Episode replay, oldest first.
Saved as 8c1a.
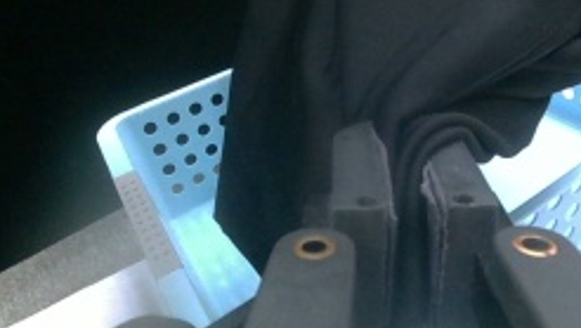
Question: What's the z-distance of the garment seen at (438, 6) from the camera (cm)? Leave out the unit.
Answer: 11.9

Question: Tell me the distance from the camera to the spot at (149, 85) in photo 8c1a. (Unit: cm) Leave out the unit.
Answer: 106.4

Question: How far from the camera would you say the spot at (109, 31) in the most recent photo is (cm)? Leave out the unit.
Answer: 96.9

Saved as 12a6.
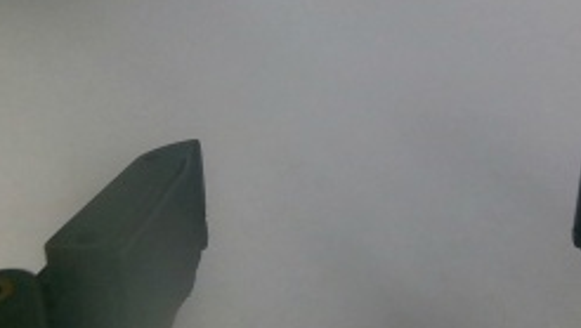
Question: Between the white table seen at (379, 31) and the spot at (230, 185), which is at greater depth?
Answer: white table seen at (379, 31)

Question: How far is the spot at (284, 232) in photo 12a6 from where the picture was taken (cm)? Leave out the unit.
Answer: 17.5

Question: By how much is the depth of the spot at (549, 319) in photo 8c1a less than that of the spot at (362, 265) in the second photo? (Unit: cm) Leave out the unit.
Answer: 11.1

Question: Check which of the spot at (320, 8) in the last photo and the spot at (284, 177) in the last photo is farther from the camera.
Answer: spot at (320, 8) in the last photo

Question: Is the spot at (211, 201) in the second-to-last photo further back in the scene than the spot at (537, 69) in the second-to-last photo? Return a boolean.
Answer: True

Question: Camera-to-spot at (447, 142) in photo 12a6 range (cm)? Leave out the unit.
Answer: 19.2

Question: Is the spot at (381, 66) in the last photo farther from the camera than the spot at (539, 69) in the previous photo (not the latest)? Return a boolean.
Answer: True

